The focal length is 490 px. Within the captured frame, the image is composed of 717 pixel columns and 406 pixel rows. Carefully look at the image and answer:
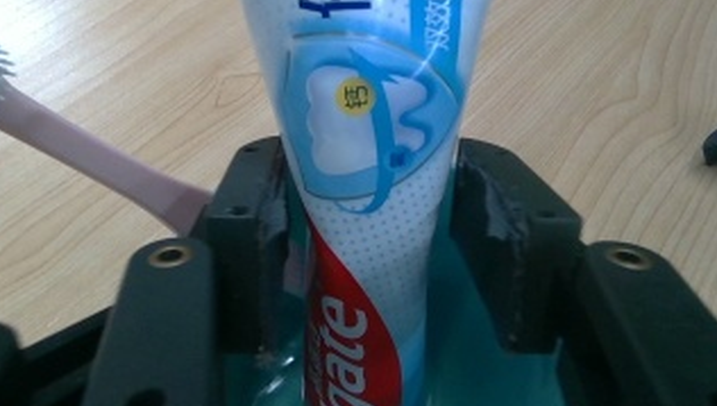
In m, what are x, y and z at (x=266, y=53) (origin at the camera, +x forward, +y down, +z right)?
(0.068, -0.021, -0.013)

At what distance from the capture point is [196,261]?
0.070 meters

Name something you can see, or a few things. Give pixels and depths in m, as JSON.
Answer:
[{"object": "toothpaste tube", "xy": [370, 141], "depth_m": 0.072}]

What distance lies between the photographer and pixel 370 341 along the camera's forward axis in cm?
9.2

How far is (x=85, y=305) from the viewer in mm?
191

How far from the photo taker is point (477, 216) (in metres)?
0.092

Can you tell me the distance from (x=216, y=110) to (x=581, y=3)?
23.9 cm

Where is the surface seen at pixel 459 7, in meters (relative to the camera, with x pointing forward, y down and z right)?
(0.066, -0.026, 0.013)

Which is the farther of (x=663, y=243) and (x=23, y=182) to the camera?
(x=663, y=243)

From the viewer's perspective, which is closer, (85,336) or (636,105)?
(85,336)

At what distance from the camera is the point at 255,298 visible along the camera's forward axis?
75 mm

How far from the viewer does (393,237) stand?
0.081 m

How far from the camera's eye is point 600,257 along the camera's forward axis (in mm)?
73

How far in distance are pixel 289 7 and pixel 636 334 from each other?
58 millimetres

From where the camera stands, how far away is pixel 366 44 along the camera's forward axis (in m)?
0.065

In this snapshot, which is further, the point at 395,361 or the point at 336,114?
the point at 395,361

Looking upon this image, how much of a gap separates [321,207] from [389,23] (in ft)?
0.098

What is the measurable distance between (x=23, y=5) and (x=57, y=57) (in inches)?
1.81
